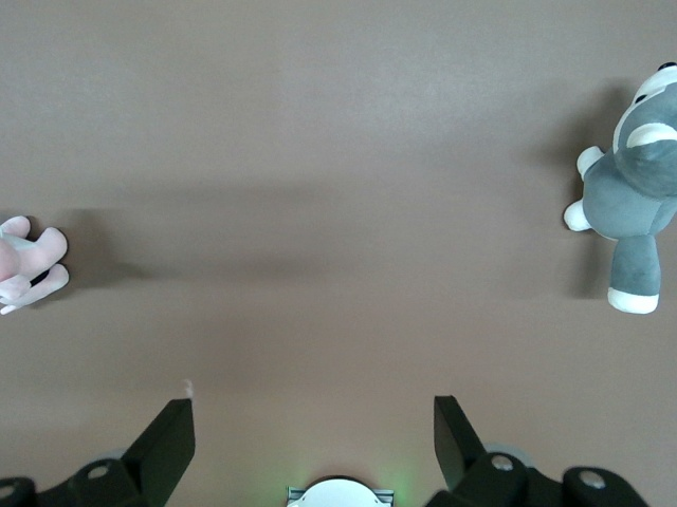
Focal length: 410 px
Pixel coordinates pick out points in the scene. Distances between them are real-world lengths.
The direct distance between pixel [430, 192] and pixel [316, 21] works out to 26.0 centimeters.
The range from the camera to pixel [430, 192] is 55.9 centimeters.
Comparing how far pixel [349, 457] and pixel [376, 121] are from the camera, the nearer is pixel [376, 121].
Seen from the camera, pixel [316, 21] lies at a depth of 50.4 centimeters.
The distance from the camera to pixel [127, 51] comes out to 51.9 centimeters.
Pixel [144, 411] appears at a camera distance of 67.1 centimeters.
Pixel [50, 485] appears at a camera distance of 71.9 centimeters.
